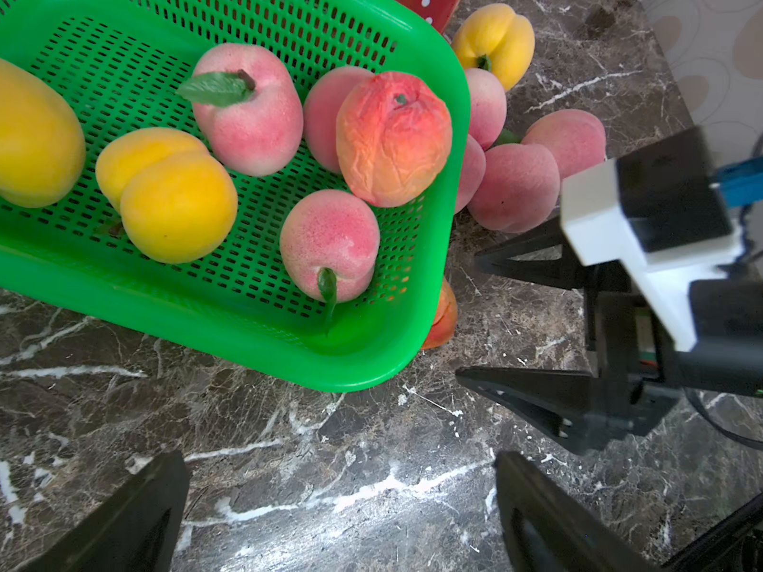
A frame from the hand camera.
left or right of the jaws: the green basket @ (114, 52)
left

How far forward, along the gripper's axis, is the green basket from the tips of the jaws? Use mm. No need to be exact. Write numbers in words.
two hundred fifty-nine millimetres

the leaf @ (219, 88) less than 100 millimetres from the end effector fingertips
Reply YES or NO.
NO

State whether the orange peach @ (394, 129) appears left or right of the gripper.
right

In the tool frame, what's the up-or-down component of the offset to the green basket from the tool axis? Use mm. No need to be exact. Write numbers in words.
one hundred thirty millimetres up

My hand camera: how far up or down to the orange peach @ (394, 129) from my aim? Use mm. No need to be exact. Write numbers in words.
seventy-nine millimetres up

